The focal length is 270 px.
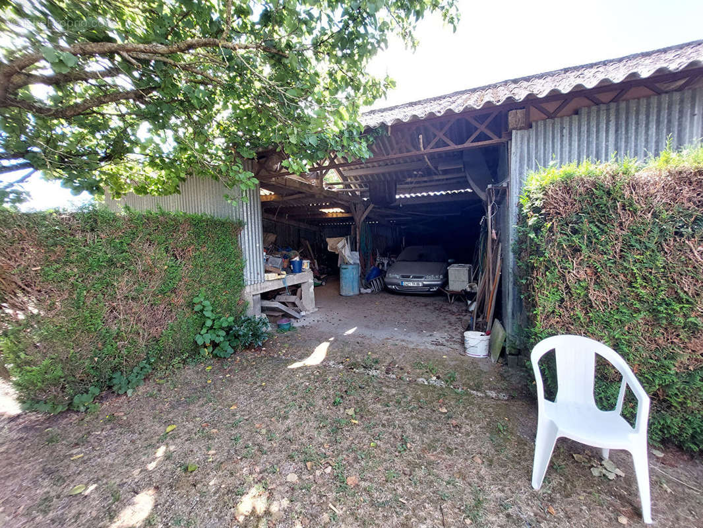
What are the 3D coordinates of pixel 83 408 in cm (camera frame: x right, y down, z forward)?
(-277, 150, 284)

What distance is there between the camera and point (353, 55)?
2736 millimetres

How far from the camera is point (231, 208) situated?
5082 mm

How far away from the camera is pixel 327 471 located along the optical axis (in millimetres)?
2062

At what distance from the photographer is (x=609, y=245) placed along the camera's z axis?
222cm

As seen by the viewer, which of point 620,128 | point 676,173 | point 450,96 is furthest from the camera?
point 450,96

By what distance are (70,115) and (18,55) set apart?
0.68 m

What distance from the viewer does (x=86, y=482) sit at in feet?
6.62

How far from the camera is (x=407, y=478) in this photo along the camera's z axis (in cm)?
197

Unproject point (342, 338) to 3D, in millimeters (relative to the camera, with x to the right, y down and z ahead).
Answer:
(-160, 1344, 4938)

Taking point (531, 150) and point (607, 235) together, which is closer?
point (607, 235)

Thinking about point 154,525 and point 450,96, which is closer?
point 154,525

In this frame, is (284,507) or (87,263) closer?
(284,507)

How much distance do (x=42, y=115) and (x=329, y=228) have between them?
11.9 metres

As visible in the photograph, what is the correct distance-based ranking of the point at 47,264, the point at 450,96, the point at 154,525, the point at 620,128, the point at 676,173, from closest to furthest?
the point at 154,525
the point at 676,173
the point at 47,264
the point at 620,128
the point at 450,96

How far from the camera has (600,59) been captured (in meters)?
4.35

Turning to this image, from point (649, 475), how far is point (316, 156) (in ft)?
14.4

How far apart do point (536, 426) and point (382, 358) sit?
6.51 ft

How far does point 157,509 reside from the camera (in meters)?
1.77

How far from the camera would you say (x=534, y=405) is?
2783 millimetres

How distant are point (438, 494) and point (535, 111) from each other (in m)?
4.38

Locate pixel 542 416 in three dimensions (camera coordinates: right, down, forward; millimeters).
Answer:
(1296, 1032, 1866)

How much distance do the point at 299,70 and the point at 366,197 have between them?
659cm
